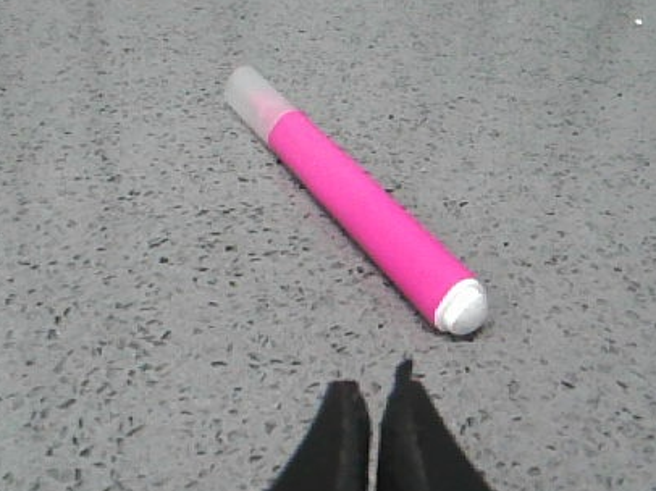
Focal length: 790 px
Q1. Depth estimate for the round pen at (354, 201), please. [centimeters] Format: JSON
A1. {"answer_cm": 22.1}

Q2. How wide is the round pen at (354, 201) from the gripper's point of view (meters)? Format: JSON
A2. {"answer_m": 0.016}

